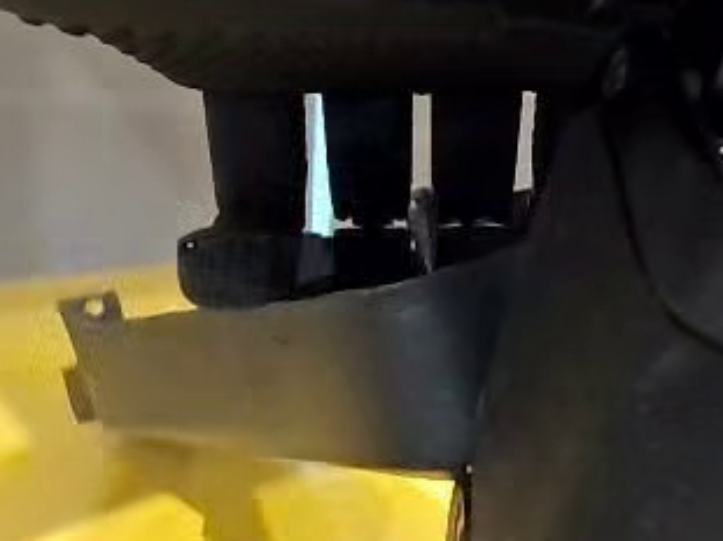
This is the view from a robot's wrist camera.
What distance separates the spot at pixel (672, 10) from the spot at pixel (521, 525) in centimetres?
=> 5.7 cm
What's the depth of the spot at pixel (628, 346) in this frame in centimetres?
=> 6.6 cm
What depth does the camera see the spot at pixel (516, 523) at in centimetres?
=> 8.1 cm
How far is the spot at pixel (521, 525) from me, looking through this camera in centimetres?
=> 8.0 cm
